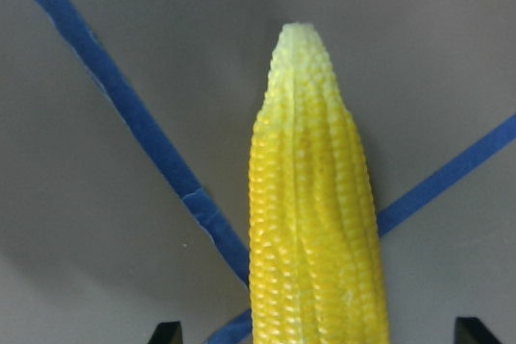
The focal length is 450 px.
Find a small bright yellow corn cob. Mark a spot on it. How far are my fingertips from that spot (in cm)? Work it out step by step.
Where the fingertips would meet: at (314, 329), depth ≈ 16.0 cm
Small bright yellow corn cob: at (317, 287), depth ≈ 15.7 cm
Forward = object depth - fingertip depth = 15.7 - 16.0 = -0.3 cm
Right of the fingertips ≈ 0.1 cm
Down from the fingertips ≈ -1.6 cm
Straight-line distance = √(forward² + right² + down²) = √((-0.3)² + 0.1² + (-1.6)²) = 1.6 cm
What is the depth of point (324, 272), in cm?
15.7
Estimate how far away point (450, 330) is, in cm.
21.3
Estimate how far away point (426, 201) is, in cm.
20.3
